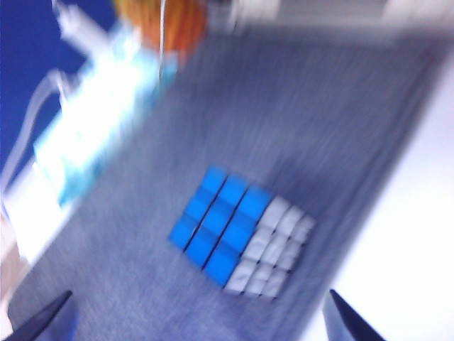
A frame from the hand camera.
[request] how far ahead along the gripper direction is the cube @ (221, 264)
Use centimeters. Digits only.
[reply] 6.0
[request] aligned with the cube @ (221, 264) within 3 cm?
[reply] no
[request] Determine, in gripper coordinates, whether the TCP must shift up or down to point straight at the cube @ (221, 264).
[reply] down
